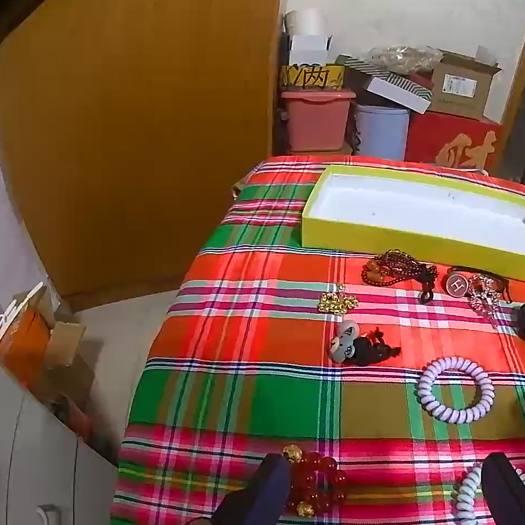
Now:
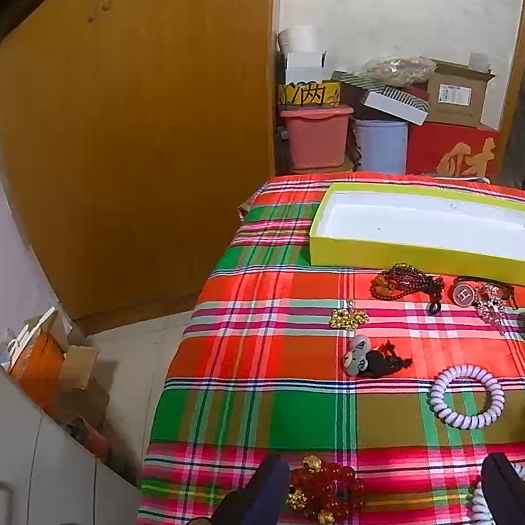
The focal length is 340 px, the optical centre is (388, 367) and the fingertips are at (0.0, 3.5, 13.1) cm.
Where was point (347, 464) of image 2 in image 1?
[329, 455]
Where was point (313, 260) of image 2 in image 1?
[304, 241]
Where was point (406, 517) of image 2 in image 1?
[388, 511]
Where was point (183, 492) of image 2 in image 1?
[160, 477]
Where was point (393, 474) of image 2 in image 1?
[376, 467]
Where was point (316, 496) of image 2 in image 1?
[296, 487]
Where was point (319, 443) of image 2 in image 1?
[300, 432]
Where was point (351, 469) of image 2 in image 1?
[333, 460]
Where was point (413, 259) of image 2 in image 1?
[407, 246]
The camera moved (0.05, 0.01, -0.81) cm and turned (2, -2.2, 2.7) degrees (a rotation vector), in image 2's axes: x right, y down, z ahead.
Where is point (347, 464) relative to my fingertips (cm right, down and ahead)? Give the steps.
Same point in image 1: (329, 455)
Lens distortion: small
Without the rotation = (329, 455) rotated by (-2, 2.2, -2.7) degrees = (346, 470)
Parallax in y = 470 - 464 = 6 px, too small to triangulate
Depth: about 19.9 cm
Right of the camera: about -2.4 cm
Down from the camera: about 5.9 cm
From the fingertips = (right, down, depth) - fingertips = (-2.4, 5.9, 19.9) - (0.0, 3.5, 13.1) = (-2.4, 2.4, 6.8) cm
Would the fingertips close on that exact spot? no
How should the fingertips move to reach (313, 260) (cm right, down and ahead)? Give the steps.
Same point in image 1: (304, 241)
Lens distortion: too large to triangulate
Depth: about 31.4 cm
Right of the camera: about -7.3 cm
Down from the camera: about -10.4 cm
From the fingertips = (right, down, depth) - fingertips = (-7.3, -10.4, 31.4) - (0.0, 3.5, 13.1) = (-7.3, -13.9, 18.3) cm
Would the fingertips close on that exact spot? no
